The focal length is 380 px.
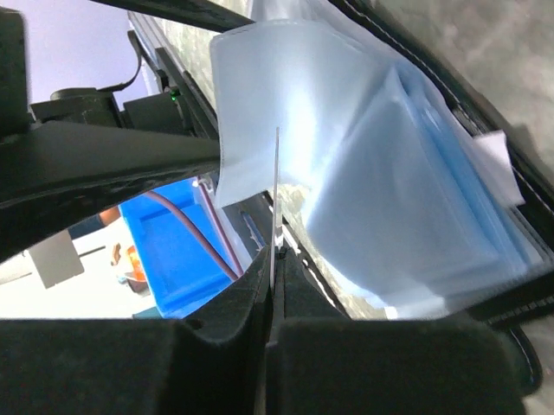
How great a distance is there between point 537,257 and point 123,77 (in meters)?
0.709

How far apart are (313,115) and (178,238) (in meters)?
0.464

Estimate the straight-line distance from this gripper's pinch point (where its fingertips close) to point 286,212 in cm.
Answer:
12.1

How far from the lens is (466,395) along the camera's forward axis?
0.093ft

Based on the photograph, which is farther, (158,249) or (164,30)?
(158,249)

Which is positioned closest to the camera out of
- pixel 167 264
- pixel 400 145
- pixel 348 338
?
pixel 348 338

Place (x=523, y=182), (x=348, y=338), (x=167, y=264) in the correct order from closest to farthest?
1. (x=348, y=338)
2. (x=523, y=182)
3. (x=167, y=264)

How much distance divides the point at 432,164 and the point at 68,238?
43.75 inches

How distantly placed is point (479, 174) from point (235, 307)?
0.074m

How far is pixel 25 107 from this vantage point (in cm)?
14.1

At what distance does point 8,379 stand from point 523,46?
0.107 meters

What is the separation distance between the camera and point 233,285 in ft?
0.332

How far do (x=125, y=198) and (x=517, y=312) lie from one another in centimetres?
12.7

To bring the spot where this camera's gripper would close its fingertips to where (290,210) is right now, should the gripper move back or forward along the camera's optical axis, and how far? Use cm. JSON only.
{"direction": "forward", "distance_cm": 11.1}

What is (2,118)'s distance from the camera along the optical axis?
0.426 ft

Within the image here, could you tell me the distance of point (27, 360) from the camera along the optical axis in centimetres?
3.2

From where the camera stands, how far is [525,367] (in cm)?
11.4

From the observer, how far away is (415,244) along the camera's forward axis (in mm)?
125

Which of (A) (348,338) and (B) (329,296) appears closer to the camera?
(A) (348,338)

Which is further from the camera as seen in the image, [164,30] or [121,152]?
[164,30]

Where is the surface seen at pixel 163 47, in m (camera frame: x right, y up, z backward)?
(-0.135, 0.190, -0.449)

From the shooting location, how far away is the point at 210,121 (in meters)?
0.368

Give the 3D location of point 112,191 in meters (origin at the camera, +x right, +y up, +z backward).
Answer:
(-0.051, 0.005, -0.120)

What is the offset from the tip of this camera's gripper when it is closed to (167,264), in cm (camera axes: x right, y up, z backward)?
(-15.8, -6.5, -39.8)

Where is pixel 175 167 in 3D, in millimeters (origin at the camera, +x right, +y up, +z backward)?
(-35, 14, -130)

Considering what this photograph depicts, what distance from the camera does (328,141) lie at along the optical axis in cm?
14.9

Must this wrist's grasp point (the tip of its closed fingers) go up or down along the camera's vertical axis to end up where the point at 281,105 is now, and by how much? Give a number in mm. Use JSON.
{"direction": "up", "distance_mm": 57}
